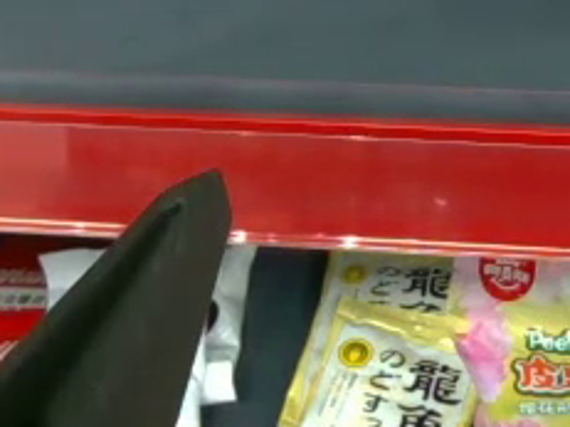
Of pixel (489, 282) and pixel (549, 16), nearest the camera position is pixel (549, 16).
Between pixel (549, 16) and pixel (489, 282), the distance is 0.261 m.
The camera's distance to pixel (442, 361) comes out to 0.618 m.
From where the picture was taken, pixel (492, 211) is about 0.227 m away.
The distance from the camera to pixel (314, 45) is 0.251 m.
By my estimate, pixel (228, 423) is 0.653 m from the camera.
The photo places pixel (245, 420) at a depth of 0.651 m.
